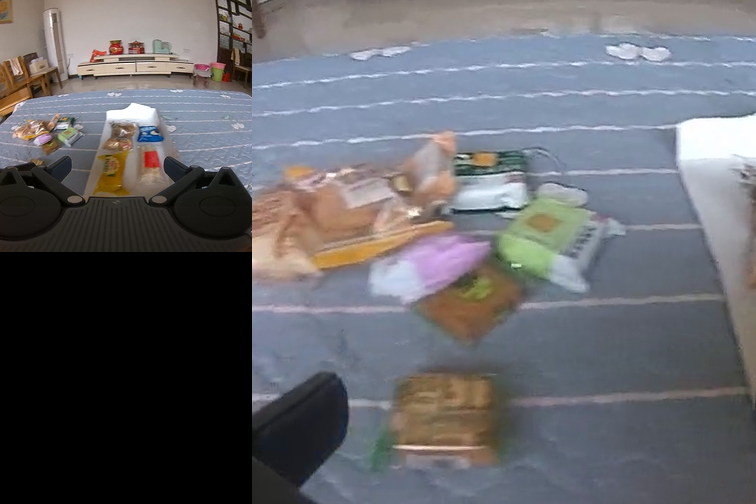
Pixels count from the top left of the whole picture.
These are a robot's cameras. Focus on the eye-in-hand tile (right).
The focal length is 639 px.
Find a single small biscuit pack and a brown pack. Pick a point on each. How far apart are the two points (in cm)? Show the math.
Single small biscuit pack: pixel (446, 422), depth ≈ 25.8 cm
Brown pack: pixel (474, 303), depth ≈ 32.1 cm
Offset in the image plane ≈ 4.4 cm
Depth offset = 32.1 - 25.8 = 6.3 cm
Distance = √(offset in the image plane² + depth offset²) = √(4.4² + 6.3²) = 7.7 cm
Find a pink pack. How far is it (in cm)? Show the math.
Location: (431, 265)
Edge pixels: (371, 293), (486, 238)
Apparent size = √((486 - 371)² + (293 - 238)²) = 127 px
Physical size ≈ 6.6 cm
Depth = focal length × physical size / apparent size = 639 × 6.6 / 127 = 33.2 cm
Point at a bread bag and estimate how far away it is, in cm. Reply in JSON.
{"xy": [305, 223], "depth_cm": 33.8}
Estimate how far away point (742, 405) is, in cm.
27.7
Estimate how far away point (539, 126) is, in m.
0.495
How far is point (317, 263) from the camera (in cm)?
31.9
